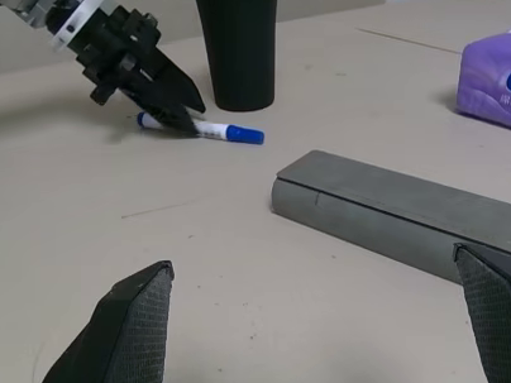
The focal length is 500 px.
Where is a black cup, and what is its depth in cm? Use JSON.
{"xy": [237, 1], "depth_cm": 44.1}
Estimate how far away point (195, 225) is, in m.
0.33
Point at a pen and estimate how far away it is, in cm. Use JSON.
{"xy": [225, 132], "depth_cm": 43.5}
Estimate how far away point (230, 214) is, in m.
0.34
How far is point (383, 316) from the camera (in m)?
0.25
